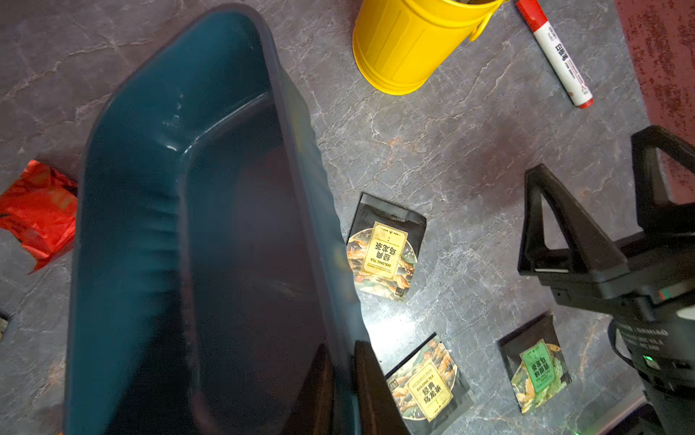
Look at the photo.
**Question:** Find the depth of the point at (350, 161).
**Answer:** Approx. 10 in

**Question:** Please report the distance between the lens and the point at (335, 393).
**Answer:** Approx. 3 in

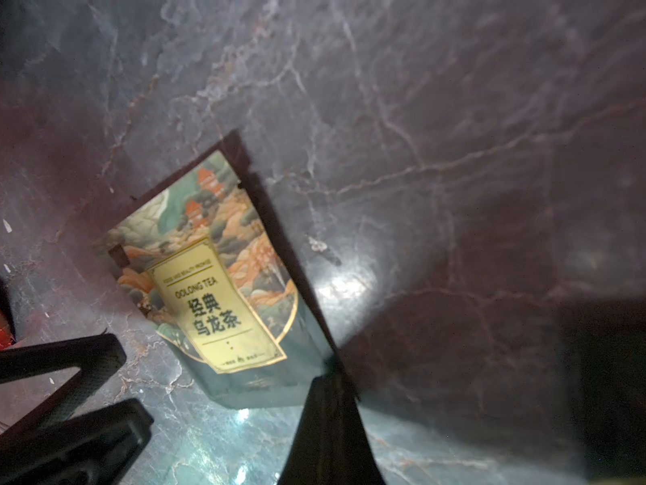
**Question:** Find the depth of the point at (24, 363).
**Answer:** Approx. 4 in

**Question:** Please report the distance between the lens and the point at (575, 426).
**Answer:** Approx. 3 in

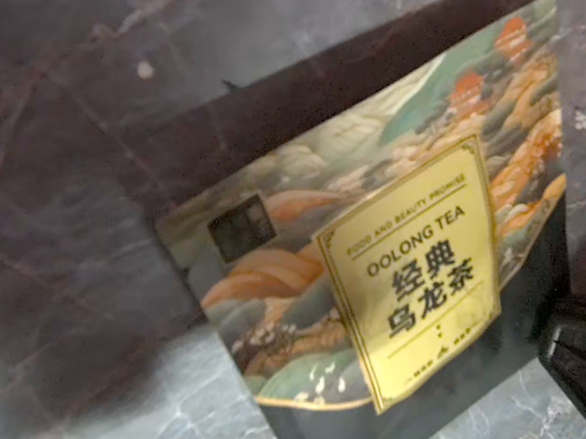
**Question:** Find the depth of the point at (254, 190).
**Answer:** Approx. 4 in

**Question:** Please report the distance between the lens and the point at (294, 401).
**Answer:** Approx. 5 in

